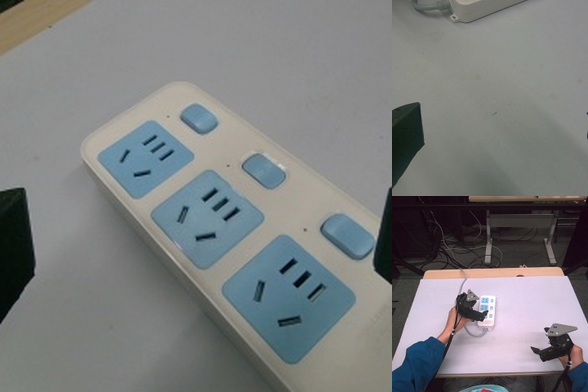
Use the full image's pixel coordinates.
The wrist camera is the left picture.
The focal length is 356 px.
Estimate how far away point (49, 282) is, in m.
0.17
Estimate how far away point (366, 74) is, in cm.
21.1
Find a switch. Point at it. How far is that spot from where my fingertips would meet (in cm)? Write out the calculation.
Where the fingertips would meet: pixel (211, 202), depth ≈ 11.2 cm
Switch: pixel (346, 235), depth ≈ 13.1 cm
Forward = object depth - fingertip depth = 13.1 - 11.2 = 1.9 cm
Right of the fingertips ≈ 5.2 cm
Down from the fingertips ≈ 1.3 cm
Total distance = √(forward² + right² + down²) = √(1.9² + 5.2² + 1.3²) = 5.7 cm
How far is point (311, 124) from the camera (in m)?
0.20
